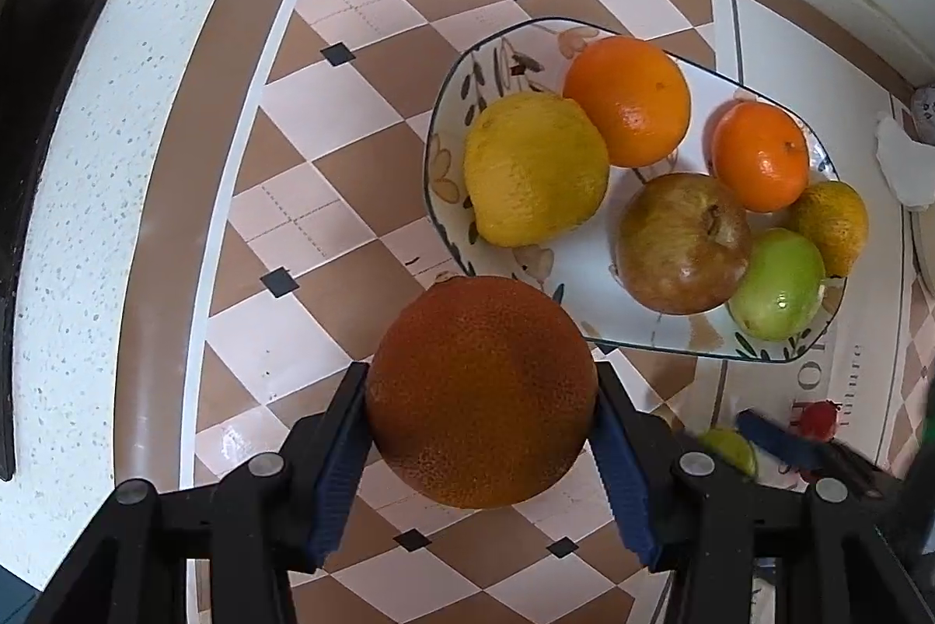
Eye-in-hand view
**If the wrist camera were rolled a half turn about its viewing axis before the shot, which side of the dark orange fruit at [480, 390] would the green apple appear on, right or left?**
left

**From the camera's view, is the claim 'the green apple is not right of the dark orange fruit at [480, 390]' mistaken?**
yes

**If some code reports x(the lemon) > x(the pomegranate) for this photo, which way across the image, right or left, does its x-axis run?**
left

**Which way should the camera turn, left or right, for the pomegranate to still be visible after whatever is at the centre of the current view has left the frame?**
right

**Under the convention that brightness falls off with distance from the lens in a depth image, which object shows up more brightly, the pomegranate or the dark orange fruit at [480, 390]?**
the dark orange fruit

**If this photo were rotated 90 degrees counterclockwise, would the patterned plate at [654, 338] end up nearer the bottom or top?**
top

